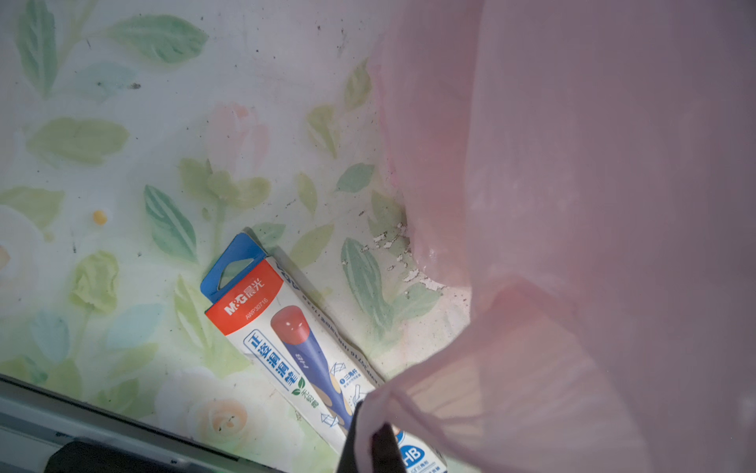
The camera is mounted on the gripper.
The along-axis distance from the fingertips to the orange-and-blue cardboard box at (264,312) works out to 7.0cm.
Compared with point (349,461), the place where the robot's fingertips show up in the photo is higher.
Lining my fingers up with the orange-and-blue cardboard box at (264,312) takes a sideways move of 6.2cm to the left.
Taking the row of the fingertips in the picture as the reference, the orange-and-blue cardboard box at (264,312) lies above it.
